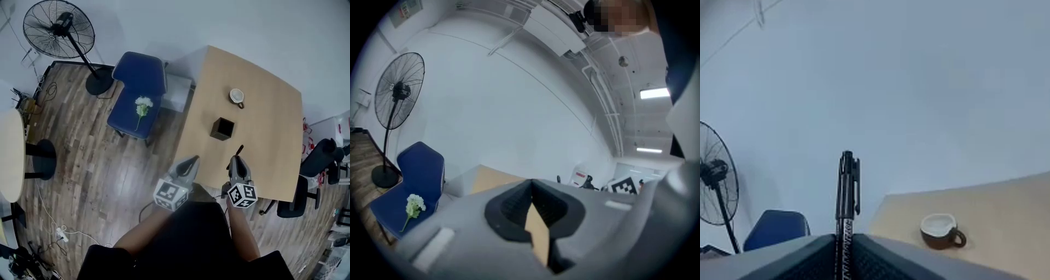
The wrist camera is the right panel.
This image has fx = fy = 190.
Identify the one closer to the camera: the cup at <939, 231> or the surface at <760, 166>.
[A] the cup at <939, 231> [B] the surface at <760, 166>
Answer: A
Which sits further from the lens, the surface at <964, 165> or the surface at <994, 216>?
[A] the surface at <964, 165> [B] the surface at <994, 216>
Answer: A
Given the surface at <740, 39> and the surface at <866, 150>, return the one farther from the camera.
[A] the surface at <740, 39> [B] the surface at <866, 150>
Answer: A
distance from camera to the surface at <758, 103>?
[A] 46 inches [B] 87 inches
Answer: A
